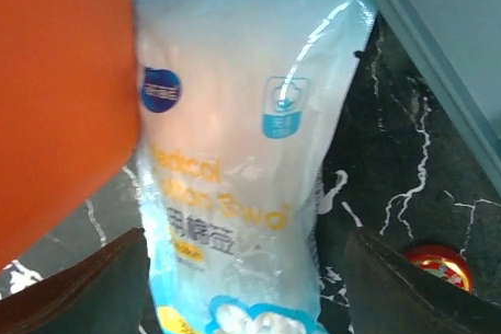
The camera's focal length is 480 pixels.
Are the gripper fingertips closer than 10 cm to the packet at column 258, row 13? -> Yes
